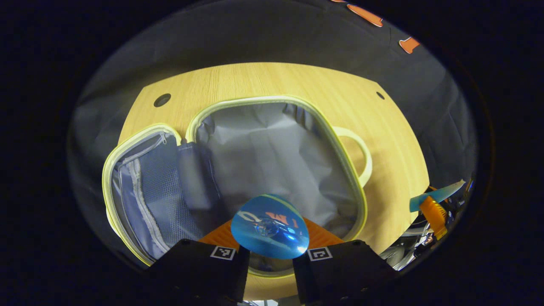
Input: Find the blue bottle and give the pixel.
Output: (270, 233)
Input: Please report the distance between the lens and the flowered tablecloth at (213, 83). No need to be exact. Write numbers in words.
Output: Not in frame
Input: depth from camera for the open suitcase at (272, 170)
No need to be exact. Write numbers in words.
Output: Twenty-five centimetres
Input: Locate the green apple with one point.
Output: Green apple not visible
